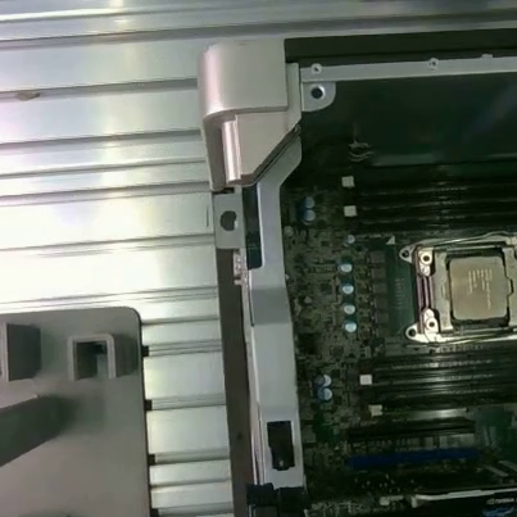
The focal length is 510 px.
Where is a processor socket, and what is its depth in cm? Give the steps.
Position in the image: (472, 281)
Edge pixels: (469, 237), (478, 340)
Apparent size = √((478 − 469)² + (340 − 237)²) = 103 px
Actual size ≈ 7.4 cm
Depth = focal length × actual size / apparent size = 510 × 7.4 / 103 = 36.6 cm
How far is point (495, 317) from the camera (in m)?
0.35
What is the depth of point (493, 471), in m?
0.31
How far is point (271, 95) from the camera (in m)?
0.21
